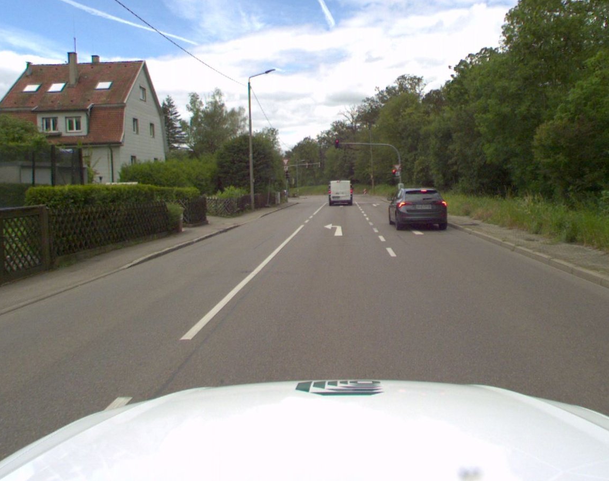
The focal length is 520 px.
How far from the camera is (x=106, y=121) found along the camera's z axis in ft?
126

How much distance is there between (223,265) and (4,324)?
4.59 m

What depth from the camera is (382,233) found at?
16.4 meters

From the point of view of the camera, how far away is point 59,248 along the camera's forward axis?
11595mm

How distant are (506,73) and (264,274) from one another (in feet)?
78.9

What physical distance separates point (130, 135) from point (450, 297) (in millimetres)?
37872

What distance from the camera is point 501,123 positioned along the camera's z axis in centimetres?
2662

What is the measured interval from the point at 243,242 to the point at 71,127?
2998 centimetres

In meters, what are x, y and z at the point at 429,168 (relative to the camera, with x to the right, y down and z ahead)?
(13.83, -7.85, 55.81)

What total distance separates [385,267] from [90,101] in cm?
3572

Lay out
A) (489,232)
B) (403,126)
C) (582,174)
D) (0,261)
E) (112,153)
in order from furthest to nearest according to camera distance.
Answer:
(403,126)
(112,153)
(582,174)
(489,232)
(0,261)

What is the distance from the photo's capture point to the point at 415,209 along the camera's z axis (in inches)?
655

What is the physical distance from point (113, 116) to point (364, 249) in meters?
31.5

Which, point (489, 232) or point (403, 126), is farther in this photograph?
point (403, 126)

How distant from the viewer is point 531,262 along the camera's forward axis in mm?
9841

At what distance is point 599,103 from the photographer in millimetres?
23315

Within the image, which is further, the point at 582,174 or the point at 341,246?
the point at 582,174

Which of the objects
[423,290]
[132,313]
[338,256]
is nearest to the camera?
[132,313]

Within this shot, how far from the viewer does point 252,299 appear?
24.0ft

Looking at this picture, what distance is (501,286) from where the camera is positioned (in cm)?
766

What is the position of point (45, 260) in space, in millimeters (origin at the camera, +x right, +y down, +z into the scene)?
(-5351, 372, 11154)

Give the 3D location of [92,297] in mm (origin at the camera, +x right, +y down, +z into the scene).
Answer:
(-3208, 832, 8225)

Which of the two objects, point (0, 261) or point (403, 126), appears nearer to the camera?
point (0, 261)
